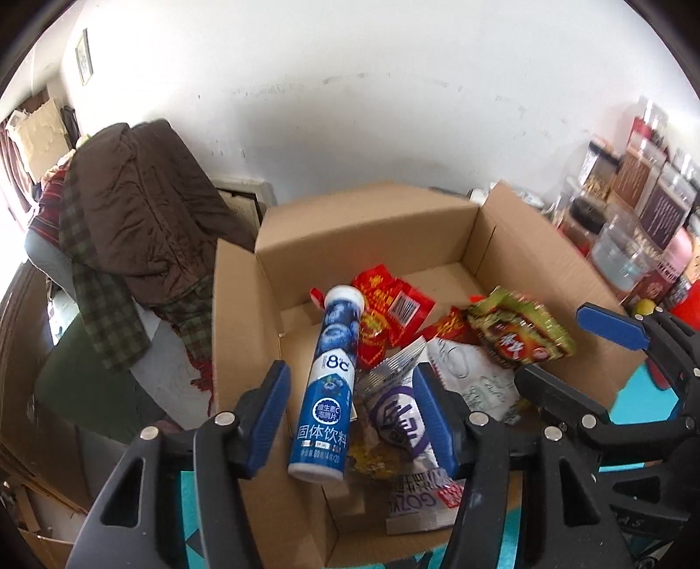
I'd like to know which is nearer the camera: point (436, 228) or point (228, 100). Use a full sentence.

Of point (436, 228) and point (228, 100), the shallower in depth is point (436, 228).

Guess how far point (268, 152) is from the lens. Roughly is fine. Use a full sentence.

The depth of point (268, 152) is 59 cm.

Point (392, 97) — depth? Roughly is fine. Use a full sentence.

Point (392, 97) is at a depth of 37 cm.

Tell me the distance from the viewpoint to point (318, 170). Roughly is fine. Use a full sentence.

The camera sees point (318, 170) at a depth of 57 cm.

